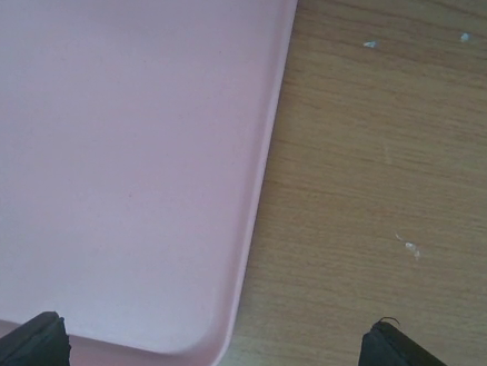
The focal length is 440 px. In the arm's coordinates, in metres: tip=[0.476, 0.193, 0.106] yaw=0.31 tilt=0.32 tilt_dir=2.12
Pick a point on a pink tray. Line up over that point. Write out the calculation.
Pink tray: at (68, 86)
Going straight down, the gripper lands at: (235, 242)
Offset right in the picture ≈ -0.070 m
Offset up in the picture ≈ 0.063 m
Picture right, in the arm's axes = (cos(yaw), sin(yaw)) = (cos(0.31), sin(0.31)) = (0.952, 0.305)
Picture up, in the arm's axes = (-sin(yaw), cos(yaw)) = (-0.305, 0.952)
Move = offset right · picture right + offset up · picture up = -0.070 · (0.952, 0.305) + 0.063 · (-0.305, 0.952) = (-0.086, 0.039) m
New position = tip + move = (0.476, 0.193) + (-0.086, 0.039) = (0.390, 0.232) m
Distance to move = √((-0.086)² + 0.039²) = 0.094 m
Lined up before moving (within 0.02 m)? 0.094 ≥ 0.02, so no
